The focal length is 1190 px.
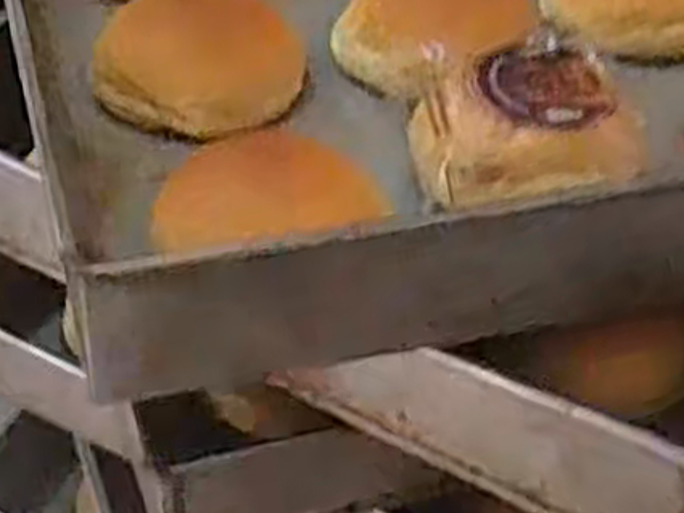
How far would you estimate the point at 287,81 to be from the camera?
538 mm

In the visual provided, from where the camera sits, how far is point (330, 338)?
1.371 feet

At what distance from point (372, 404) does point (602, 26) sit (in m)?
0.23

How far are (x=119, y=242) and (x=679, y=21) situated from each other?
29.3 centimetres

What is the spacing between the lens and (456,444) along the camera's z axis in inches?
18.58

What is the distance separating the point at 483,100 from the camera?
0.48 meters

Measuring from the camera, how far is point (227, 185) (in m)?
0.43

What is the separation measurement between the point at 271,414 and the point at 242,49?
16.9 centimetres

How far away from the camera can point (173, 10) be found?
531 millimetres

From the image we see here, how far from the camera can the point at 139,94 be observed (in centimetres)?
51.9

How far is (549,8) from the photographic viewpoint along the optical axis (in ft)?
2.00

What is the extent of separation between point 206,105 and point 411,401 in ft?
0.52

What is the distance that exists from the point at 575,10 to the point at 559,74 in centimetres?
12.4

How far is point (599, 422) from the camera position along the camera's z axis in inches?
16.34

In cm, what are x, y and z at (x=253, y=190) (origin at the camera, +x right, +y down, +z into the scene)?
(-3.3, -2.4, 43.5)

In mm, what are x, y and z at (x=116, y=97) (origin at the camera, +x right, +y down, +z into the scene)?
(-100, -71, 525)

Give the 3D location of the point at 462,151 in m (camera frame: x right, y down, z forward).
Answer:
(0.046, -0.040, 0.473)
